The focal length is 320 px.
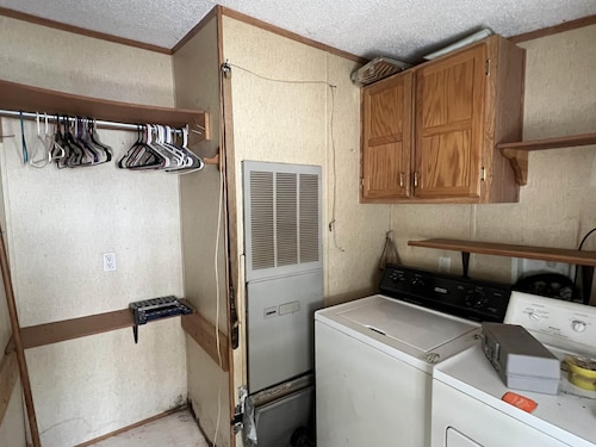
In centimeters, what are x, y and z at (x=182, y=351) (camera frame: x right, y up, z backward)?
(-83, -91, -220)

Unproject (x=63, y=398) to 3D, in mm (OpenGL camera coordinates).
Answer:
(-1391, -1039, -1784)

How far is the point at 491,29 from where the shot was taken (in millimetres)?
1688

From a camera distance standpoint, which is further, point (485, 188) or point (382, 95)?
point (382, 95)

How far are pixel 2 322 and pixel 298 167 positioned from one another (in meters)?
1.66

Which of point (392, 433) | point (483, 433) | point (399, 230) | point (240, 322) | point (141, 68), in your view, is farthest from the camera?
point (399, 230)

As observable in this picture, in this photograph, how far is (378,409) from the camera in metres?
1.39

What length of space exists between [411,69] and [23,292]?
8.12 feet

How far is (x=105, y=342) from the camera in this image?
191 centimetres

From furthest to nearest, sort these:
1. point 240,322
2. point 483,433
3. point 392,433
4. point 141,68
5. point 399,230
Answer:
point 399,230
point 141,68
point 240,322
point 392,433
point 483,433

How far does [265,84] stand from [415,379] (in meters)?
1.54

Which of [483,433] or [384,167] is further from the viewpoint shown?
[384,167]

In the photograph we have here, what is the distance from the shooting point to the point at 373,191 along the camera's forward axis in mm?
2065

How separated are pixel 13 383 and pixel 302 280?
1472 mm

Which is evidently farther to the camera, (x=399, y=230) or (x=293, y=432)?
(x=399, y=230)

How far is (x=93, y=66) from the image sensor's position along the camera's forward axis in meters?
1.79

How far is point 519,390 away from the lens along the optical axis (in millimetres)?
1007

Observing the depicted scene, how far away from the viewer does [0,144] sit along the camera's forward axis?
1571mm

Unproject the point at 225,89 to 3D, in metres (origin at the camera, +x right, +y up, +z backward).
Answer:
(-0.35, 0.64, -1.52)

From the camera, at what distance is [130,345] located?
6.54ft

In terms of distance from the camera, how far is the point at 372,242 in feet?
7.39

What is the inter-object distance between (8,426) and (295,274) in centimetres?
151

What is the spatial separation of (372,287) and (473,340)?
91 cm
